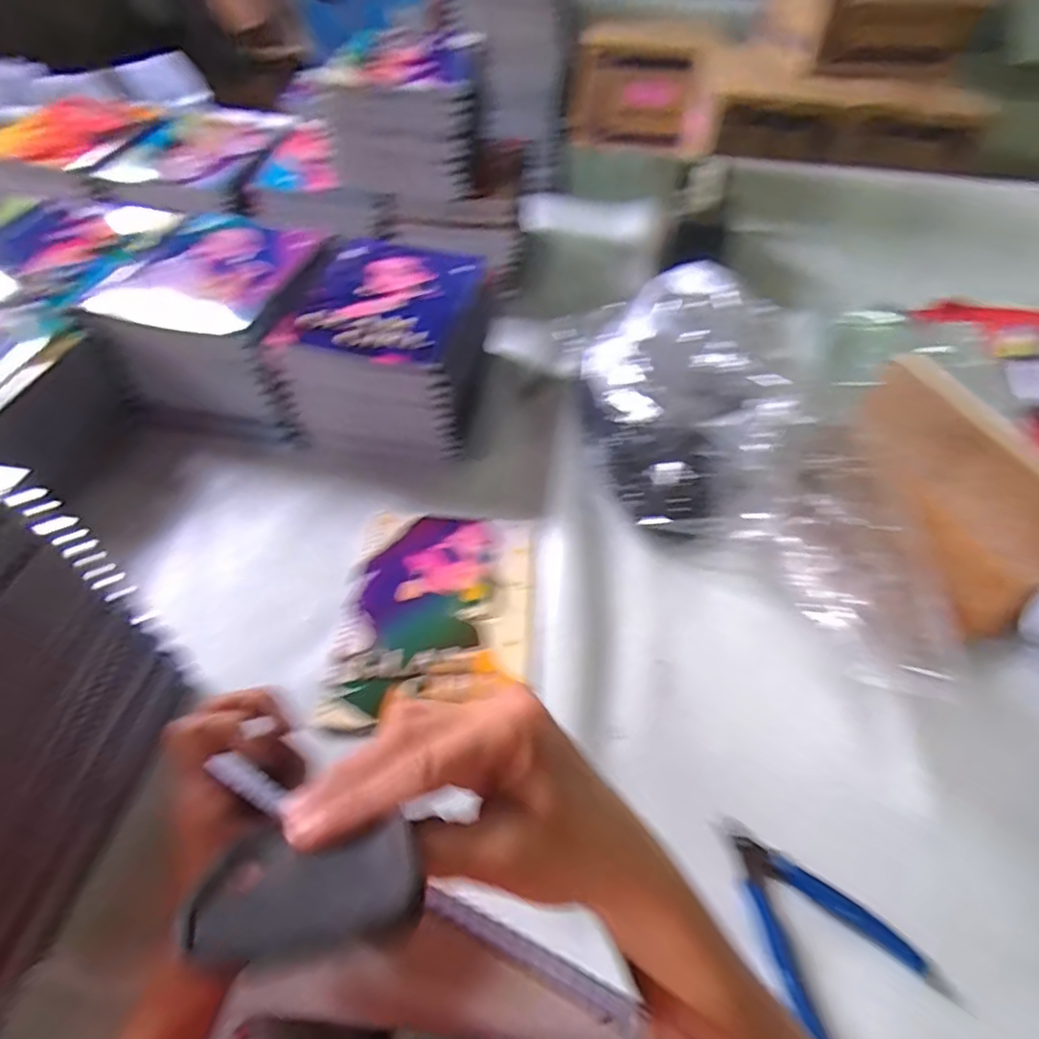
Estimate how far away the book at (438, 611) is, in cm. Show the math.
Opposite edges: (329, 651), (531, 651)
Physical size ≈ 16.1 cm
Size in pixels = 531 - 329 = 202 px
Focal length ≈ 620 px
Depth = focal length × physical size / size in pixels = 620 × 16.1 / 202 = 49.4 cm
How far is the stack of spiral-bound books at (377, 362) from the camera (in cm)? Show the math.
Opposite edges: (261, 349), (484, 349)
Physical size ≈ 22.5 cm
Size in pixels = 484 - 261 = 223 px
Depth = focal length × physical size / size in pixels = 620 × 22.5 / 223 = 62.6 cm
